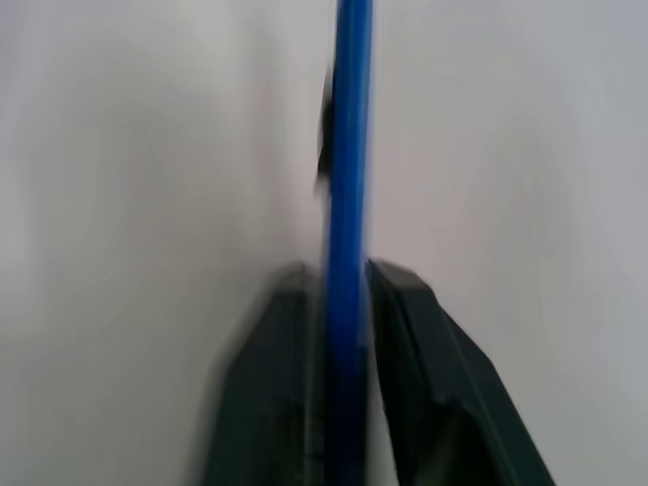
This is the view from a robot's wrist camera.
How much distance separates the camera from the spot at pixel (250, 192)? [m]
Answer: 0.112
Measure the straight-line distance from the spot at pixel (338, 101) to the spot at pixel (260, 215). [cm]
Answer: 4.0
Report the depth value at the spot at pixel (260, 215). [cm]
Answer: 11.0
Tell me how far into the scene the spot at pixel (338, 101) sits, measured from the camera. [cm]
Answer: 8.2
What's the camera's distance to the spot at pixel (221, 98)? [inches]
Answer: 4.9
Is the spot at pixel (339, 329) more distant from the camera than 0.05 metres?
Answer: yes
